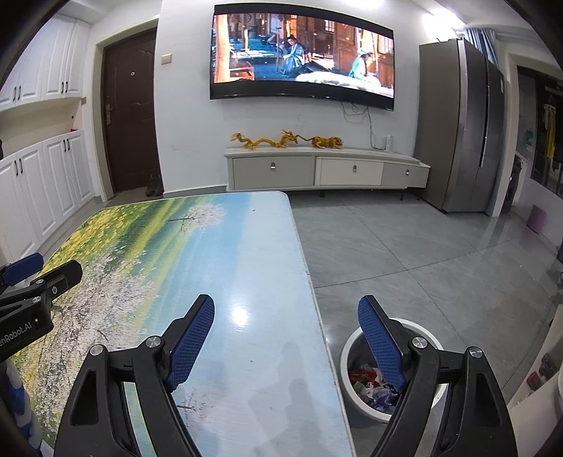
<question>Please report how much more distance separates the camera from pixel 194,242 than from pixel 166,340.
[A] 26.8 cm [B] 38.8 cm</question>
<answer>A</answer>
<question>Which sits closer to the camera, pixel 324,75 or pixel 188,246, in this frame?
[A] pixel 324,75 [B] pixel 188,246</question>
<answer>B</answer>
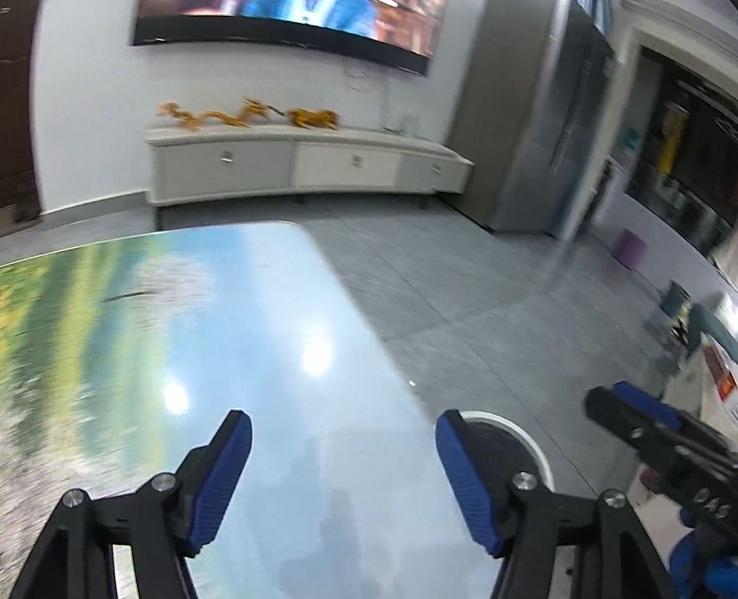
<question>Please report how much more distance separates the camera from pixel 386,41 than from pixel 361,527.
[A] 448.3 cm [B] 233.2 cm [C] 121.3 cm</question>
<answer>C</answer>
<question>Which sits closer to the camera, pixel 338,415 or pixel 467,504, in this frame?
[A] pixel 467,504 [B] pixel 338,415</question>
<answer>A</answer>
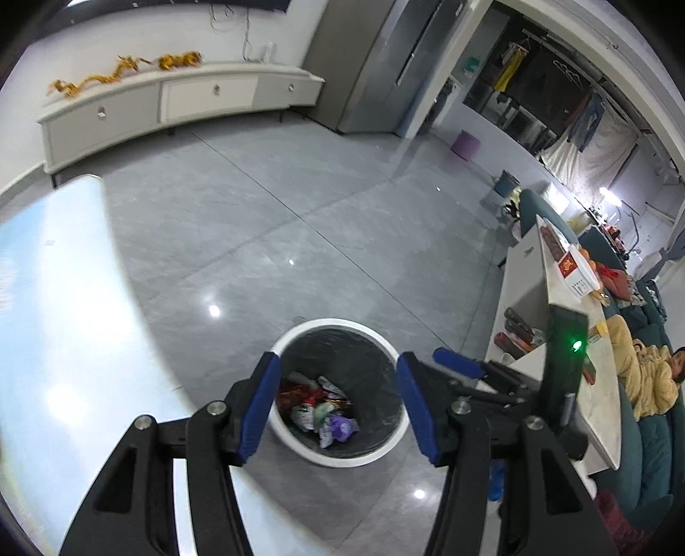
<question>Please report how much more distance separates the camera from pixel 510,96 than from pixel 222,305.
[A] 74.4 cm [B] 145.2 cm</question>
<answer>B</answer>
<question>Which sits closer to the camera, pixel 461,83 or pixel 199,91, in this frame?
[A] pixel 199,91 [B] pixel 461,83</question>
<answer>A</answer>
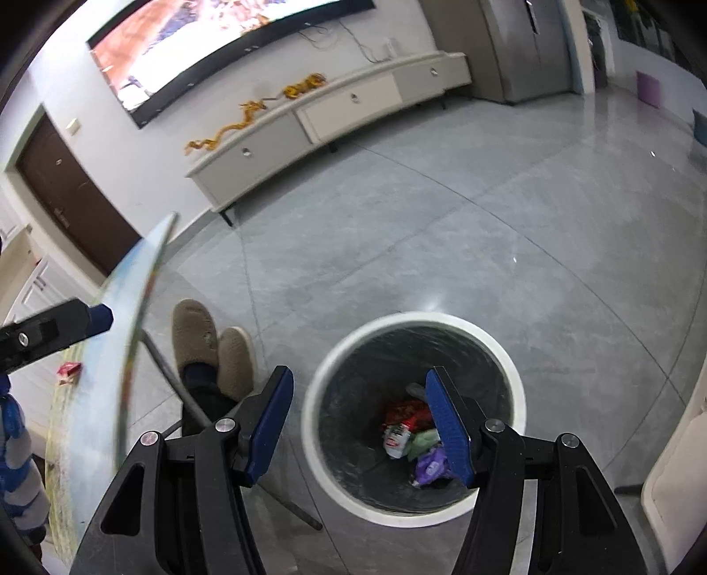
<question>Please report how much more distance separates the camera from pixel 247,288 than from pixel 501,228.
[A] 26.4 cm [B] 12.4 cm</question>
<answer>A</answer>
<question>Which sits closer to the camera, pixel 232,373 or pixel 496,142, in this frame?
[A] pixel 232,373 [B] pixel 496,142</question>
<answer>A</answer>
